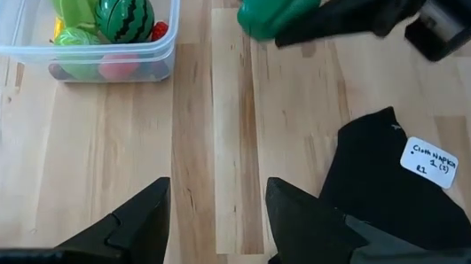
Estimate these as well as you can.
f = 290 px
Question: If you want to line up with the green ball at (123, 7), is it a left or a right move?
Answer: Left.

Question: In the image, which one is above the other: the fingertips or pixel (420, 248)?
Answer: The fingertips.

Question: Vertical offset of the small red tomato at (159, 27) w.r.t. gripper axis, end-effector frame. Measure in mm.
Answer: 67 mm up.

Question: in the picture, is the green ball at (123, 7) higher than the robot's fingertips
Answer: Yes.

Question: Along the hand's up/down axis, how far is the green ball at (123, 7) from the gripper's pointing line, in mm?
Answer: 85 mm up.

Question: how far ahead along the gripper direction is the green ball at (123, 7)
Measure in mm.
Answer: ~214 mm.

